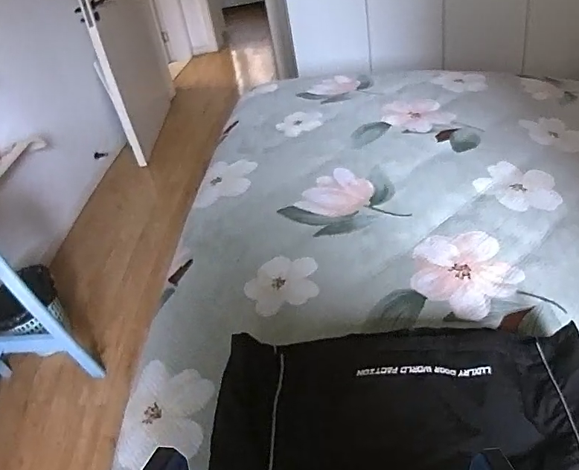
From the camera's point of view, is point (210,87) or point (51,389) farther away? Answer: point (210,87)
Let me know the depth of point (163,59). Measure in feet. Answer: 10.3 ft
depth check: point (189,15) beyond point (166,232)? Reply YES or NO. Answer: YES
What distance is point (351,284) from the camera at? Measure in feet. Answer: 2.6 ft
